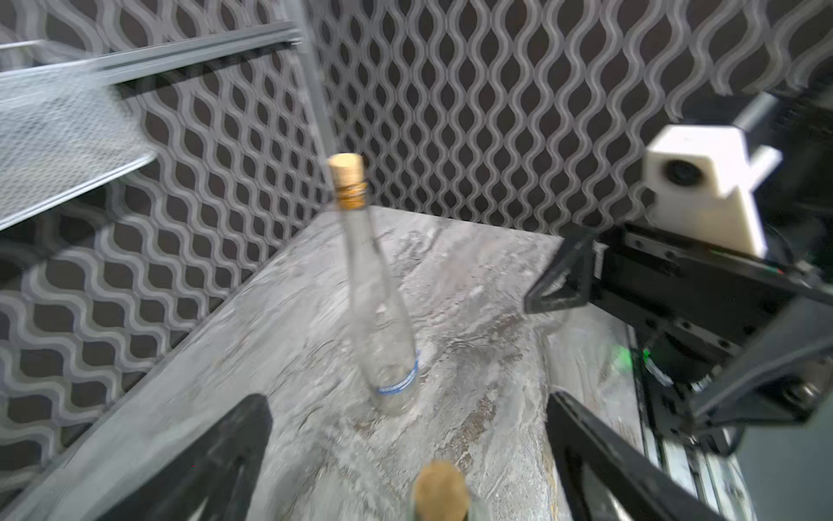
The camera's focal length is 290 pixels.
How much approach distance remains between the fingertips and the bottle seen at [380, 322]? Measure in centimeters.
17.2 cm
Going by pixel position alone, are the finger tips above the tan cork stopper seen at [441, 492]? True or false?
true
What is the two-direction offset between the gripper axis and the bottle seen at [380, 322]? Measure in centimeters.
3.1 cm to the left / 11.3 cm down
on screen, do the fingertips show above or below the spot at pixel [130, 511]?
above
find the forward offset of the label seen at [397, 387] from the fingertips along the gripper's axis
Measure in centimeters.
18.1 cm
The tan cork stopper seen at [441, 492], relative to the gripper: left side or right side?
right
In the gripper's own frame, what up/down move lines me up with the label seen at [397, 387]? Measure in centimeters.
21.6 cm down
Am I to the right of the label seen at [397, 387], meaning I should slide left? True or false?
true
